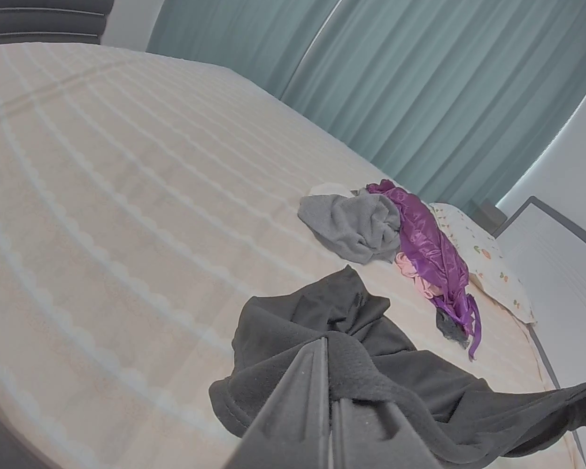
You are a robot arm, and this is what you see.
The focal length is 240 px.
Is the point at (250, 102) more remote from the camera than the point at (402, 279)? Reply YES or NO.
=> YES
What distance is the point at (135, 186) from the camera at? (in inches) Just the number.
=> 12.8
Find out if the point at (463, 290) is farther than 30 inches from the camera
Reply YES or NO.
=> NO
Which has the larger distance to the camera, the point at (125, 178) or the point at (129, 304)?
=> point at (125, 178)
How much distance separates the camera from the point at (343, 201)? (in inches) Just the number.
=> 18.4
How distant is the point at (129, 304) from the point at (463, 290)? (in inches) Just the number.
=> 23.7
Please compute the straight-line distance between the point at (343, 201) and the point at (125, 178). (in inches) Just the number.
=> 14.8
